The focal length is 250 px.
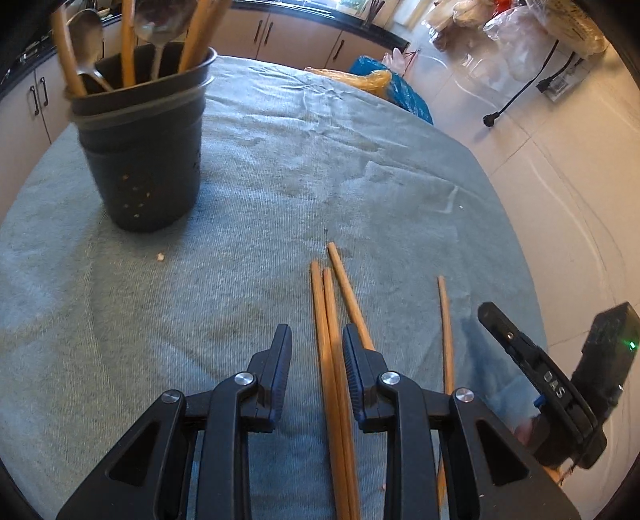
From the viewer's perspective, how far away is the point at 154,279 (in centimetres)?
12.0

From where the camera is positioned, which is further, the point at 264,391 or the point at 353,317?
the point at 353,317

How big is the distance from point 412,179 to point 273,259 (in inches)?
7.95

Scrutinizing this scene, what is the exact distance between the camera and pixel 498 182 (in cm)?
47.1

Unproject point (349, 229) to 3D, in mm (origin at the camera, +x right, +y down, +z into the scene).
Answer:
(25, -29, 190)

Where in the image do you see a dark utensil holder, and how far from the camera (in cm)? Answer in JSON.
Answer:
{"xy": [144, 160], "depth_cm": 8.6}

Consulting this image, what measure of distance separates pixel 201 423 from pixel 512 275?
15.21 inches

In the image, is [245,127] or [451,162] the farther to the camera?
[451,162]

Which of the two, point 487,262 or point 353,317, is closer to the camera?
point 353,317

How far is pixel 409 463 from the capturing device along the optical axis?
1.62 inches

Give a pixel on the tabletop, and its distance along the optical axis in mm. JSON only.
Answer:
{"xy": [260, 192], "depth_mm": 175}

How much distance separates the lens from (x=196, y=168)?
5.14 inches

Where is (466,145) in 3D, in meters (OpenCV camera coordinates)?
(0.443, -0.365, 0.567)

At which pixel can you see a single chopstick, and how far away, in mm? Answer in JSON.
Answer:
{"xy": [444, 332], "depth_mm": 180}

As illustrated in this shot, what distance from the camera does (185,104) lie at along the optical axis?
7.9cm

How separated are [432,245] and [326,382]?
0.543 ft

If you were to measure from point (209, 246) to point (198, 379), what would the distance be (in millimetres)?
80

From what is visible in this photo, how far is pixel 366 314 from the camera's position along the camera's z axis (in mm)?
162

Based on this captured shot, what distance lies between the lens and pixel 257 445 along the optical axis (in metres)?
0.103

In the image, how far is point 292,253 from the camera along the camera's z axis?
6.38 inches
